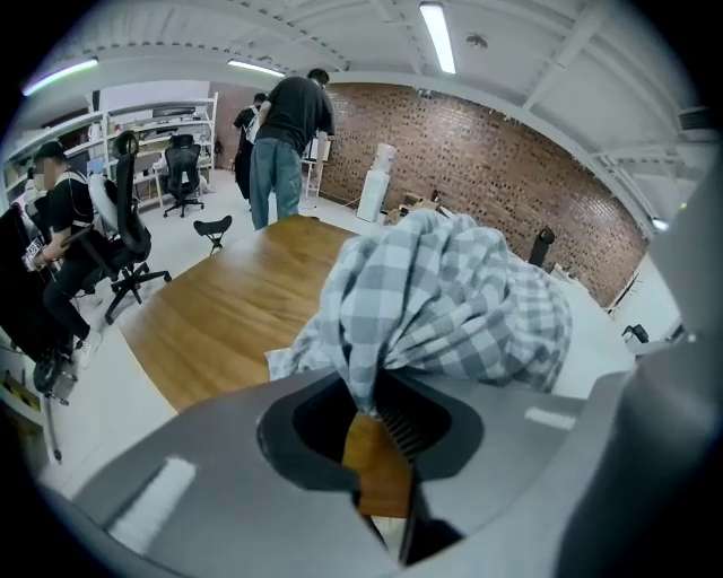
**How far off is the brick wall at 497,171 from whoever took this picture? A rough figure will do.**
193 cm or so.

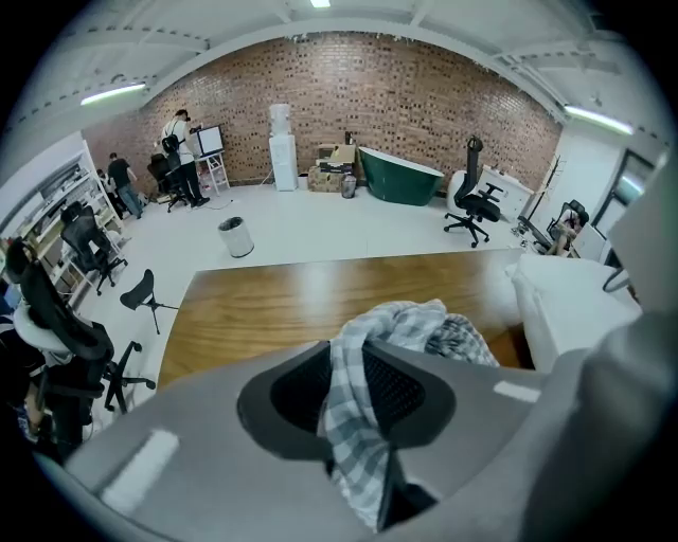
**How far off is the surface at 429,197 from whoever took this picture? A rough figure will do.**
212 cm or so.

